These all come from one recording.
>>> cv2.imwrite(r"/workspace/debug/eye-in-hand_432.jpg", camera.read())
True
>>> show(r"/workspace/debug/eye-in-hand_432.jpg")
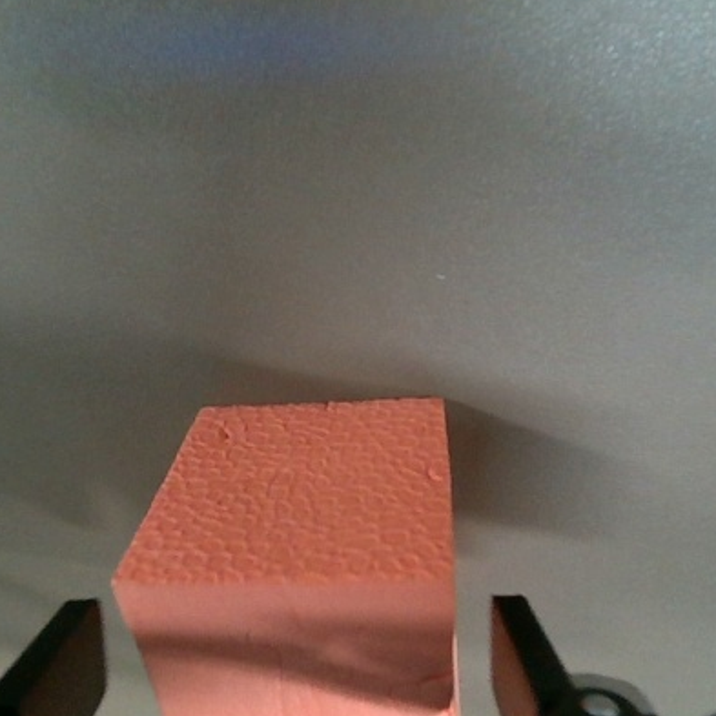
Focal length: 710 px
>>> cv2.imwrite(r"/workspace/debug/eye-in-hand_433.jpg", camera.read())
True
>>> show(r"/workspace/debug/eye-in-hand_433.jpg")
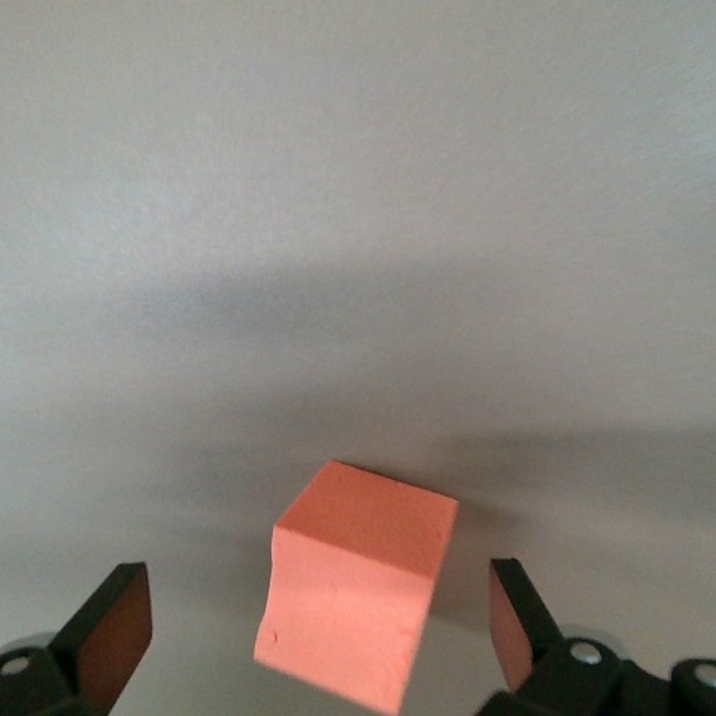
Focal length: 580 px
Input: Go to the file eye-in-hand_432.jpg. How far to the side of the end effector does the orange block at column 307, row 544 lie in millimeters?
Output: right by 4
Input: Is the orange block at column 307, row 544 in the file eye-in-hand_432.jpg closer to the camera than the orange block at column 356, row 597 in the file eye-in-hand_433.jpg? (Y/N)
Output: Y.
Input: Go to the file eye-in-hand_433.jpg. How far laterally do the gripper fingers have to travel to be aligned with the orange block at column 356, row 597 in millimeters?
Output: right by 10
